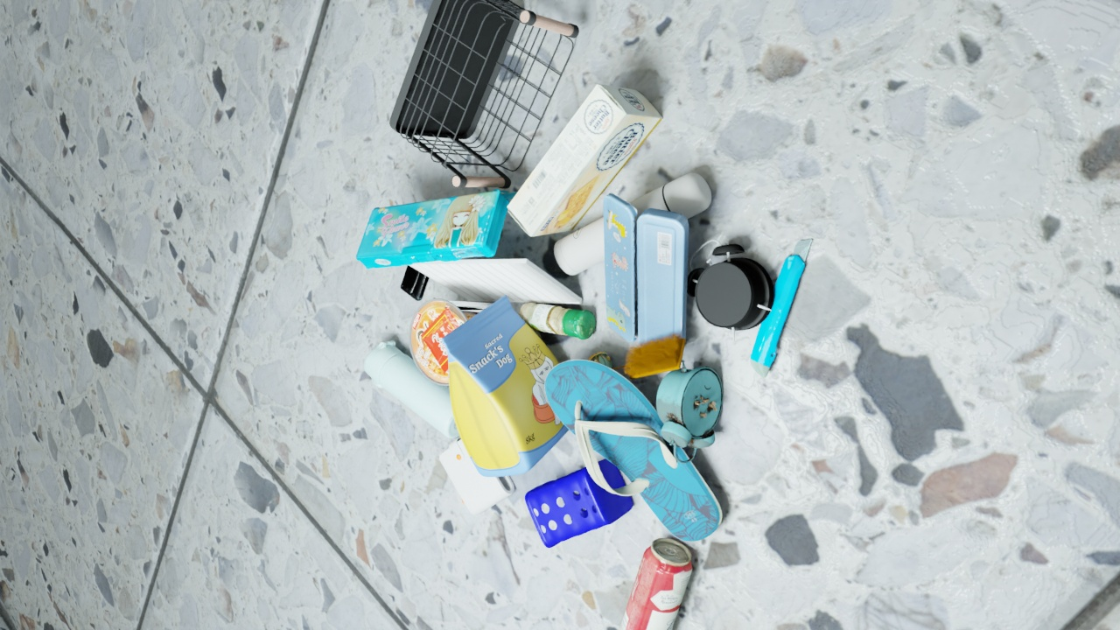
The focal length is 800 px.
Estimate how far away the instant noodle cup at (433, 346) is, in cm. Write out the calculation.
Edges: (482, 303), (440, 384)
Physical size across the line of sight ≈ 13.4 cm
Apparent size = √((482 - 440)² + (384 - 303)²) = 91 px
Depth = focal length × physical size / apparent size = 800 × 13.4 / 91 = 117.8 cm
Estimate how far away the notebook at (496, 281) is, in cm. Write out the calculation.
Edges: (411, 264), (582, 301)
Physical size across the line of sight ≈ 24.6 cm
Apparent size = √((582 - 411)² + (301 - 264)²) = 175 px
Depth = focal length × physical size / apparent size = 800 × 24.6 / 175 = 112.5 cm
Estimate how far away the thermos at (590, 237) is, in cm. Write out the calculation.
Edges: (556, 261), (709, 185)
Physical size across the line of sight ≈ 22.0 cm
Apparent size = √((709 - 556)² + (261 - 185)²) = 171 px
Depth = focal length × physical size / apparent size = 800 × 22.0 / 171 = 102.9 cm
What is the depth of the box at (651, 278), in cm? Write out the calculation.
Edges: (646, 209), (646, 342)
Physical size across the line of sight ≈ 16.6 cm
Apparent size = 342 - 209 = 133 px
Depth = focal length × physical size / apparent size = 800 × 16.6 / 133 = 99.8 cm
